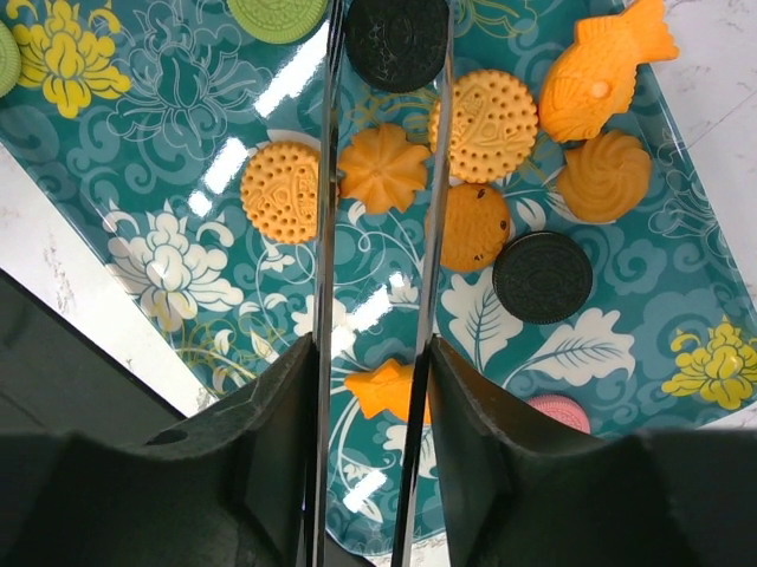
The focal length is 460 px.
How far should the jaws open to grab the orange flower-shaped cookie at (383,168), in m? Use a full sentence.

For the orange flower-shaped cookie at (383,168), the width is 0.04 metres.

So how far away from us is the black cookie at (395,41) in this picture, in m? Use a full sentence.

The black cookie at (395,41) has a depth from the camera of 0.19 metres.

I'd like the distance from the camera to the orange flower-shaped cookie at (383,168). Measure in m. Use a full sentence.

Looking through the camera, the orange flower-shaped cookie at (383,168) is about 0.21 metres away.

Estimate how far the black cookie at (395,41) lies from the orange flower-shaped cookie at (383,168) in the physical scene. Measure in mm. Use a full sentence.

Taking depth into account, the orange flower-shaped cookie at (383,168) and the black cookie at (395,41) are 53 millimetres apart.

